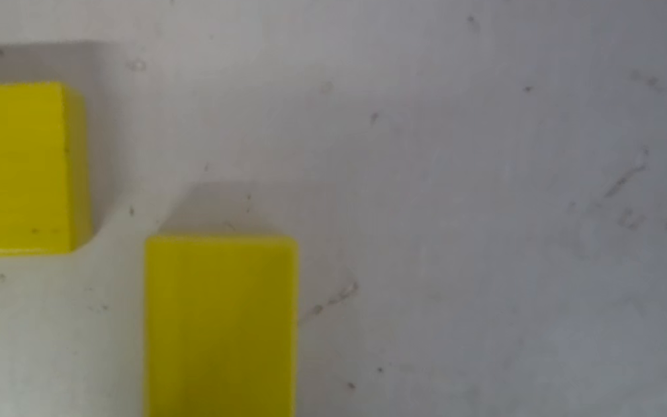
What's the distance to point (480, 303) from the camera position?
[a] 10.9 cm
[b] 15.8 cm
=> [a] 10.9 cm
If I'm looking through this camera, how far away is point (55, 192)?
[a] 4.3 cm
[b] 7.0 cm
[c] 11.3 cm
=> [b] 7.0 cm
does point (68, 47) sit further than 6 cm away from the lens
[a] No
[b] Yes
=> [b] Yes
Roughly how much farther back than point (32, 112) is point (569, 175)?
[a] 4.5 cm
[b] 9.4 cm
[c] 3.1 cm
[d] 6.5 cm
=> [a] 4.5 cm
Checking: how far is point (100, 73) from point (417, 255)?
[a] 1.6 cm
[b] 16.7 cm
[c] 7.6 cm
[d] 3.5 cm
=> [c] 7.6 cm
